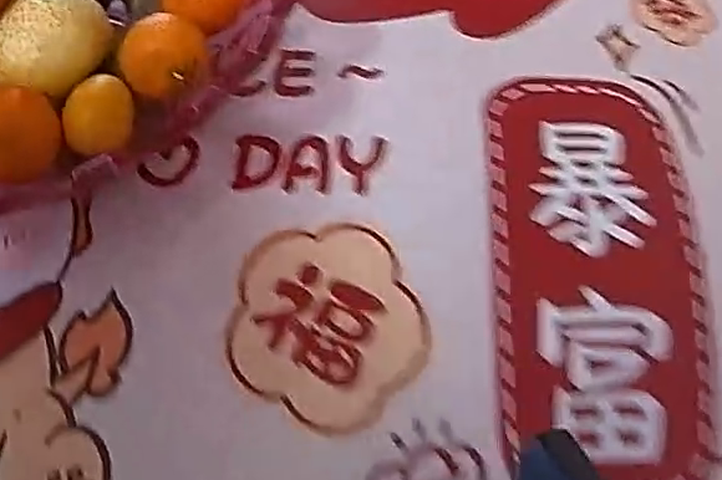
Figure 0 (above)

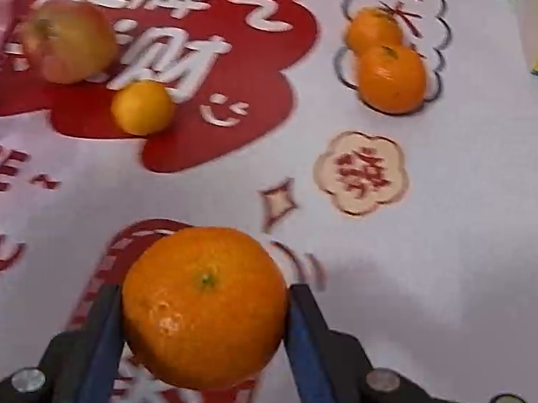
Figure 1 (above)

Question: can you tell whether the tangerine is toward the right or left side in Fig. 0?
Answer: Left.

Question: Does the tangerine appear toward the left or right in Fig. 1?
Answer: Right.

